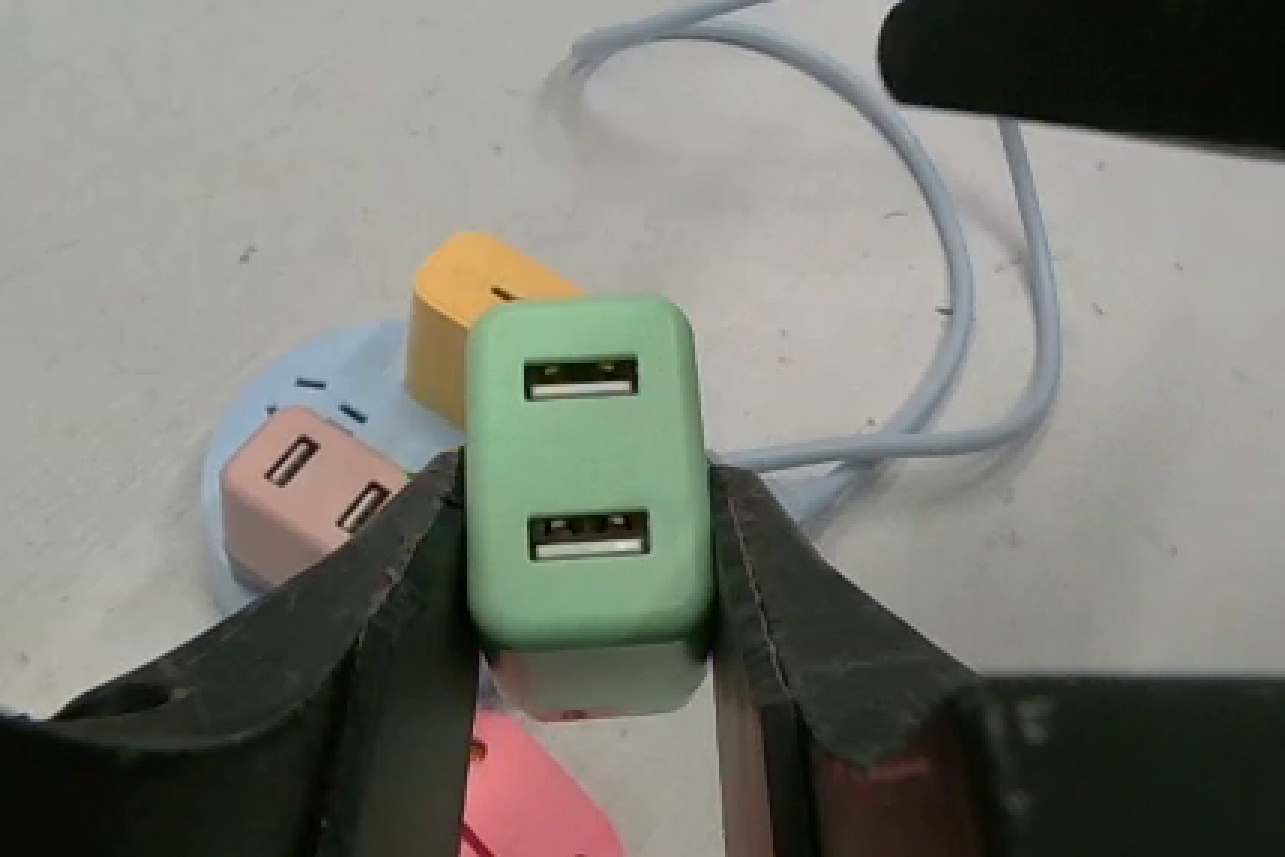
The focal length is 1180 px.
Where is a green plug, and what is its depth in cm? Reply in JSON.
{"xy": [579, 474], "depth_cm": 12.3}
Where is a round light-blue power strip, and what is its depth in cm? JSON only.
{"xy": [354, 370], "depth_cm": 30.9}
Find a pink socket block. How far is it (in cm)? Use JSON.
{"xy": [513, 837], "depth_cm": 26.2}
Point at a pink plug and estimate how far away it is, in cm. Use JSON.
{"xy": [310, 498], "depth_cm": 23.6}
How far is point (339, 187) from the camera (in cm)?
38.4
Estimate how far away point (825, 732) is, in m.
0.066
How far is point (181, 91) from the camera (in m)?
0.393
